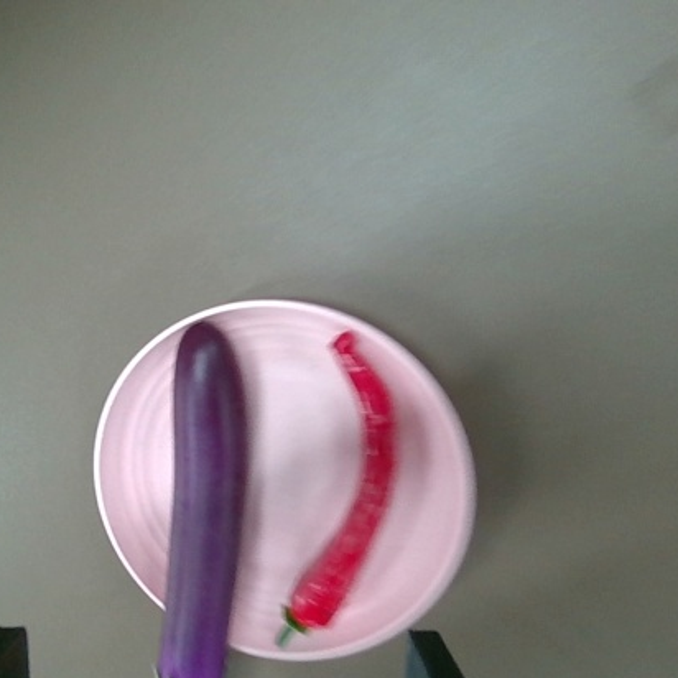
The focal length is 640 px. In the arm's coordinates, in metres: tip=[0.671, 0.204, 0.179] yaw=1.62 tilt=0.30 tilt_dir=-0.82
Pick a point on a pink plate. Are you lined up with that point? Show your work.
Pink plate: at (305, 415)
Going straight down, the gripper lands at: (320, 423)
Offset right in the picture ≈ -0.008 m
Offset up in the picture ≈ 0.004 m
Picture right, in the arm's axes = (cos(yaw), sin(yaw)) = (cos(1.62), sin(1.62)) = (-0.049, 0.999)
Picture up, in the arm's axes = (-sin(yaw), cos(yaw)) = (-0.999, -0.049)
Move = offset right · picture right + offset up · picture up = -0.008 · (-0.049, 0.999) + 0.004 · (-0.999, -0.049) = (-0.004, -0.008) m
New position = tip + move = (0.671, 0.204) + (-0.004, -0.008) = (0.667, 0.196) m
Distance to move = √((-0.004)² + (-0.008)²) = 0.009 m
Lined up (within 0.02 m)? 0.009 < 0.02, so yes
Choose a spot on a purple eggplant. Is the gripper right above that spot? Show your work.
Purple eggplant: at (209, 394)
Going straight down, the gripper lands at: (320, 423)
Offset right in the picture ≈ -0.050 m
Offset up in the picture ≈ 0.022 m
Picture right, in the arm's axes = (cos(yaw), sin(yaw)) = (cos(1.62), sin(1.62)) = (-0.049, 0.999)
Picture up, in the arm's axes = (-sin(yaw), cos(yaw)) = (-0.999, -0.049)
Move = offset right · picture right + offset up · picture up = -0.050 · (-0.049, 0.999) + 0.022 · (-0.999, -0.049) = (-0.020, -0.051) m
New position = tip + move = (0.671, 0.204) + (-0.020, -0.051) = (0.651, 0.153) m
Distance to move = √((-0.020)² + (-0.051)²) = 0.055 m
Lined up (within 0.02 m)? 0.055 ≥ 0.02, so no
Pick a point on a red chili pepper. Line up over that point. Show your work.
Red chili pepper: at (323, 588)
Going straight down, the gripper lands at: (320, 423)
Offset right in the picture ≈ 0.005 m
Offset up in the picture ≈ -0.085 m
Picture right, in the arm's axes = (cos(yaw), sin(yaw)) = (cos(1.62), sin(1.62)) = (-0.049, 0.999)
Picture up, in the arm's axes = (-sin(yaw), cos(yaw)) = (-0.999, -0.049)
Move = offset right · picture right + offset up · picture up = 0.005 · (-0.049, 0.999) + (-0.085) · (-0.999, -0.049) = (0.085, 0.009) m
New position = tip + move = (0.671, 0.204) + (0.085, 0.009) = (0.756, 0.213) m
Distance to move = √(0.085² + 0.009²) = 0.085 m
Already lined up (within 0.02 m)? 0.085 ≥ 0.02, so no
